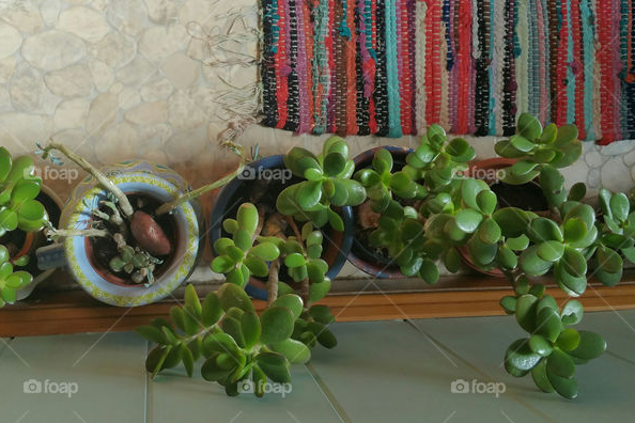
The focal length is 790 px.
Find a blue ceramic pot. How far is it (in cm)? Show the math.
Pixel: (360, 249)
Edges: (372, 276), (383, 146)
Apparent span = √((383 − 372)² + (276 − 146)²) = 130 px
Real span ≈ 14.2 cm
Depth = focal length × real span / apparent span = 790 × 14.2 / 130 = 86.3 cm
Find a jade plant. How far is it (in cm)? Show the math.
Pixel: (513, 234)
Edges: (374, 157), (614, 283)
Apparent span = √((614 − 374)² + (283 − 157)²) = 271 px
Real span ≈ 25.2 cm
Depth = focal length × real span / apparent span = 790 × 25.2 / 271 = 73.5 cm
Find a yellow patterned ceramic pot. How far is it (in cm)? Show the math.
Pixel: (134, 187)
Edges: (74, 275), (189, 189)
Apparent span = √((189 − 74)² + (275 − 189)²) = 144 px
Real span ≈ 14.5 cm
Depth = focal length × real span / apparent span = 790 × 14.5 / 144 = 79.5 cm
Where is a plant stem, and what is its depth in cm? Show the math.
Pixel: (96, 176)
Edges: (50, 142), (133, 208)
Apparent span = √((133 − 50)² + (208 − 142)²) = 106 px
Real span ≈ 10.4 cm
Depth = focal length × real span / apparent span = 790 × 10.4 / 106 = 77.5 cm
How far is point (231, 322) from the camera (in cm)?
66.2
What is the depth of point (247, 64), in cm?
92.7
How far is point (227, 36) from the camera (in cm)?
92.6
